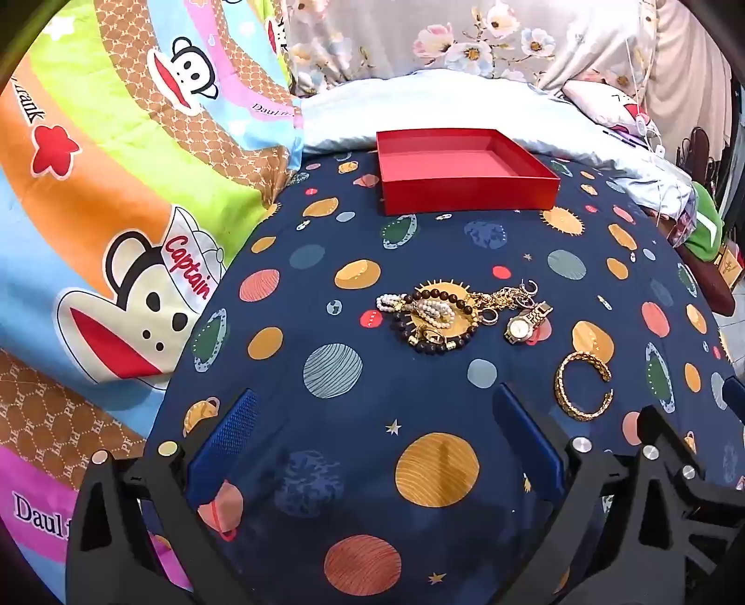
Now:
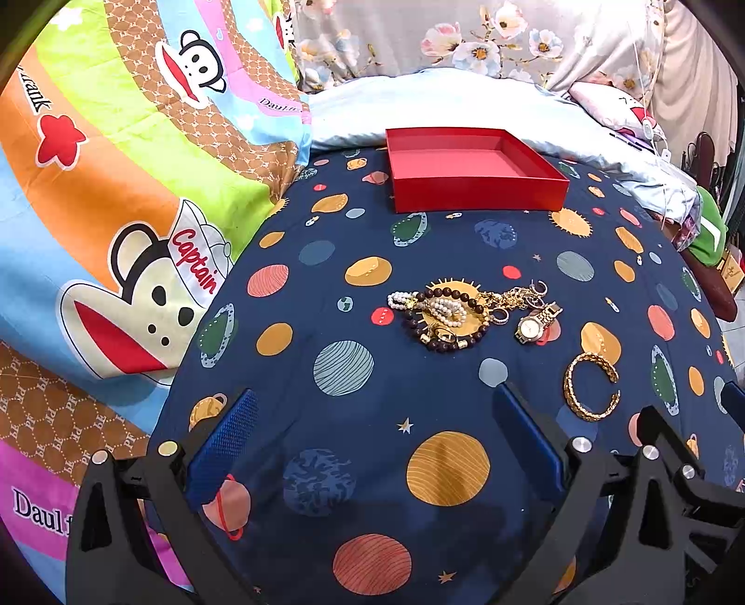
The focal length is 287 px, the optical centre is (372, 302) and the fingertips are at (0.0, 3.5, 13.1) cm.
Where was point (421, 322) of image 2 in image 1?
[409, 324]
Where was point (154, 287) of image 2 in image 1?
[148, 293]
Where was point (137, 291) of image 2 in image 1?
[132, 297]
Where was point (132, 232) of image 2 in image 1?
[126, 240]
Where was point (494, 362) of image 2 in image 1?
[483, 363]
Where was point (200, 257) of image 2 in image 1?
[193, 263]
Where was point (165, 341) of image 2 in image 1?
[159, 346]
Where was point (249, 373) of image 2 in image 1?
[241, 377]
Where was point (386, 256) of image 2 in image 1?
[375, 258]
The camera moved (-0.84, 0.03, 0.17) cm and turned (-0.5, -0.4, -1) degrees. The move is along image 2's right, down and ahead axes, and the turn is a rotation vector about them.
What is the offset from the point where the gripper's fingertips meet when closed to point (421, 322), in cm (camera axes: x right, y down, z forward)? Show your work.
In image 1: (409, 324)
Lens distortion: small
Without the rotation = (409, 324) rotated by (0.5, 0.4, 1) degrees = (411, 322)
Shift in x = 411 - 421 = -10 px
Pixels from centre = 411 - 372 = 39 px
Depth = (focal length * move right - pixels from centre * move ahead) / shift = (287 * (-0.84) - 39 * 0.17) / (-10) = (-241.08 - 6.63) / (-10) = -247.71 / (-10) = 24.8 cm
Right of the camera = (x - centre x) * depth / focal length = (421 - 372) * 24.8 / 287 = 4.2 cm
Down from the camera = (y - centre y) * depth / focal length = (322 - 302) * 24.8 / 287 = 1.7 cm
From the fingertips = (right, down, depth) - fingertips = (4.2, 1.7, 24.8) - (0.0, 3.5, 13.1) = (4.2, -1.8, 11.7) cm
Between the fingers? no
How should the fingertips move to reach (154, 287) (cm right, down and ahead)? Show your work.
In image 1: (148, 293)
Lens distortion: too large to triangulate
Depth ~ 23.1 cm
Right of the camera ~ -22.4 cm
Down from the camera ~ -1.5 cm
From the fingertips = (right, down, depth) - fingertips = (-22.4, -1.5, 23.1) - (0.0, 3.5, 13.1) = (-22.4, -5.0, 10.0) cm
Between the fingers? no
